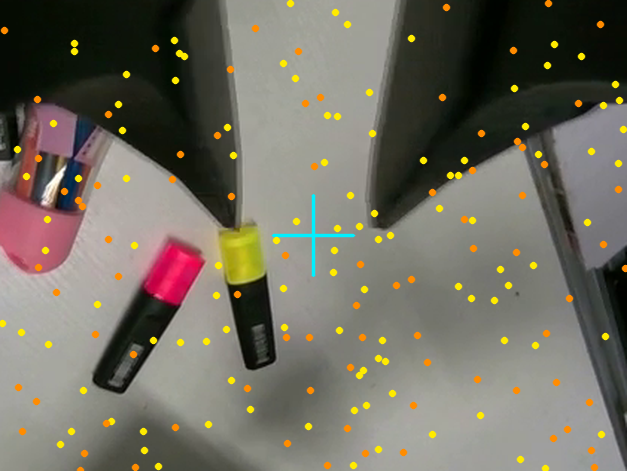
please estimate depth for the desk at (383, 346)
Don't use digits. forty-seven centimetres
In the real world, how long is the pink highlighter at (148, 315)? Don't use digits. eleven centimetres
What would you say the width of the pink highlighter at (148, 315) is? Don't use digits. three centimetres
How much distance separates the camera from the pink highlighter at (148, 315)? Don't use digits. thirty-six centimetres
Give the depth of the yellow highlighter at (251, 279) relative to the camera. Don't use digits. thirty-eight centimetres
